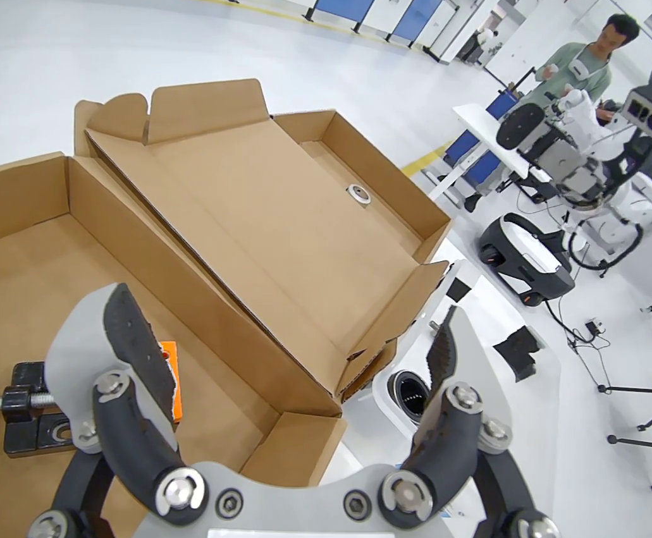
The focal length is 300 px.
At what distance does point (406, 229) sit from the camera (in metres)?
0.629

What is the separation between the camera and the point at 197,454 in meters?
0.214

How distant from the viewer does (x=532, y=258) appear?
7.551 ft

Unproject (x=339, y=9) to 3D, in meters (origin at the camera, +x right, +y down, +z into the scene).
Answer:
(0.188, -3.611, 4.361)

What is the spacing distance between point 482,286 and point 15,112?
1.772 m

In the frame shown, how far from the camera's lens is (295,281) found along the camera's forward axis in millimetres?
307

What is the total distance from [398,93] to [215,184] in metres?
4.829

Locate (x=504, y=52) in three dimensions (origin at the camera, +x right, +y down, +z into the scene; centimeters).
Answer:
(331.2, -403.0, 599.9)

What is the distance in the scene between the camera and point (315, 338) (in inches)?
10.70

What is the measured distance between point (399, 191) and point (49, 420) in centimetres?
61.8

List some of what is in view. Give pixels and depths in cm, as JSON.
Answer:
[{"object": "black screw clamp", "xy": [13, 408], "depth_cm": 14.7}]

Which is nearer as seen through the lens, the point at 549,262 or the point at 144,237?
the point at 144,237

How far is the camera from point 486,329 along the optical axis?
22.64 inches

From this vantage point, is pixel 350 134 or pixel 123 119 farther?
pixel 350 134

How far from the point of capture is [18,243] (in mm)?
227

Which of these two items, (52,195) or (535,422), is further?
(535,422)

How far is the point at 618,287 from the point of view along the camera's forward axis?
4716mm

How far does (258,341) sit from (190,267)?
0.269 feet
